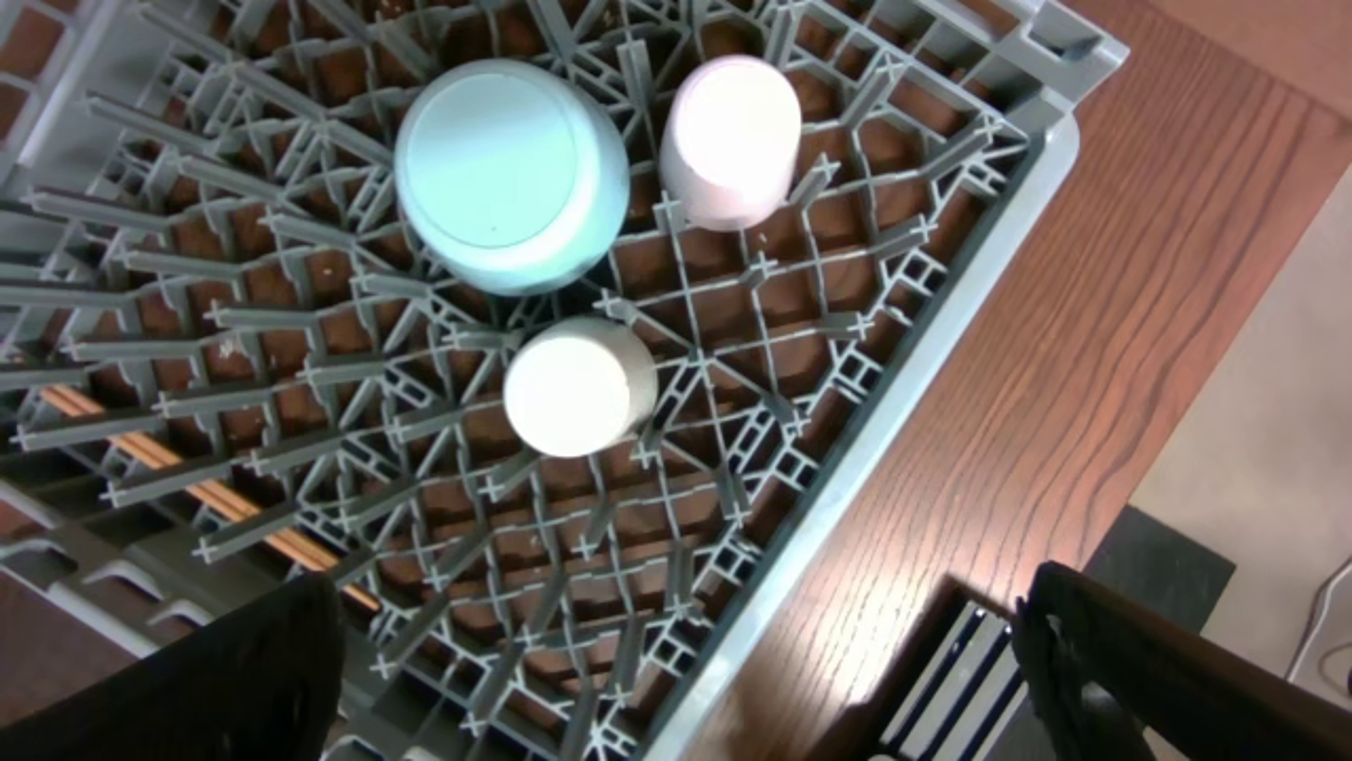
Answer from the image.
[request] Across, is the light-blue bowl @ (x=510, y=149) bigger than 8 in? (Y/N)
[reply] N.
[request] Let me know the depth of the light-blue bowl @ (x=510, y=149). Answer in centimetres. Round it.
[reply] Roughly 32 cm.
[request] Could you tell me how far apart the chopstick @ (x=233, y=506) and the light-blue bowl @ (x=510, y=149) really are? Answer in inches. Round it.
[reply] Roughly 11 in.
